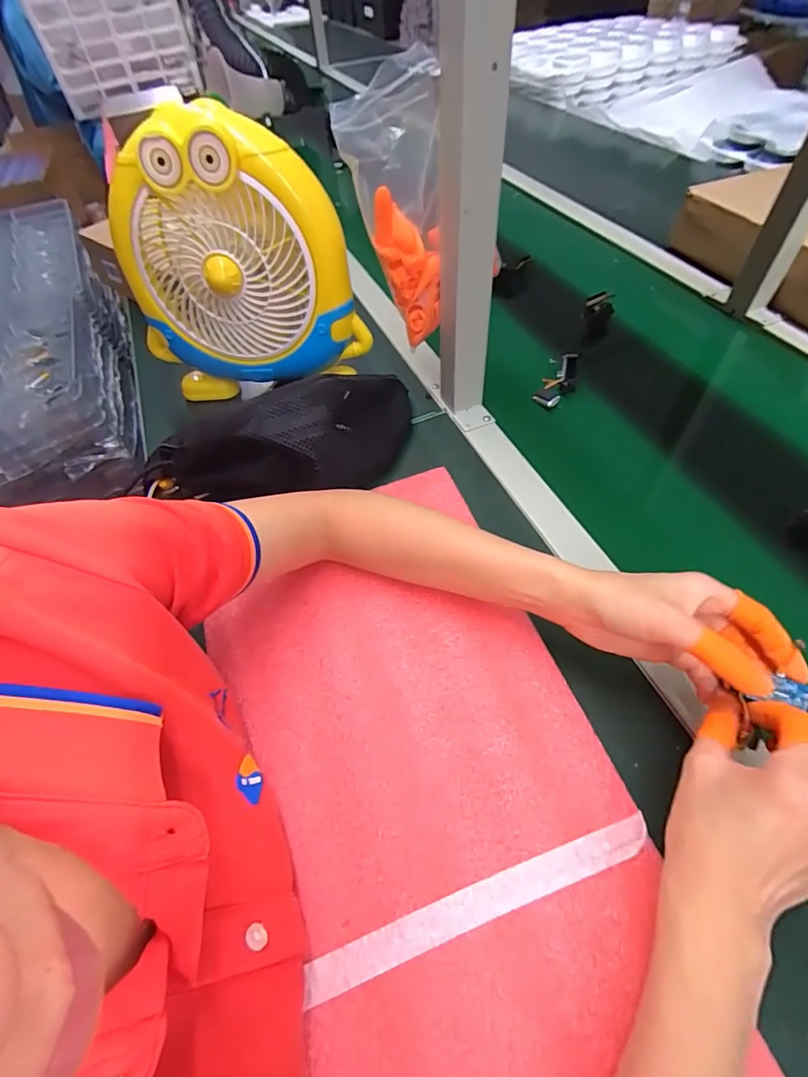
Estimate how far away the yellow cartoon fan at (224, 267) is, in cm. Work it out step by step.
Endpoints: (193, 99), (270, 383)
True size: about 31.8 cm
Size in pixels = sqrt((270 - 193)^2 + (383 - 99)^2) = 294 px
Focal length: about 470 px
Distance = focal length * true size / size in pixels = 470 * 31.8 / 294 = 50.8 cm
